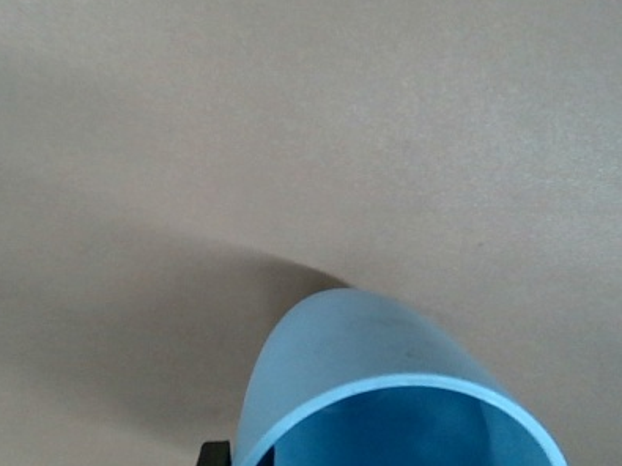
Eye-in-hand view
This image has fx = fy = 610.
3D distance between the spot at column 596, row 158 and the spot at column 30, row 229	20.8cm
dist the blue cup at column 396, row 455 to the spot at column 501, row 33	15.1cm
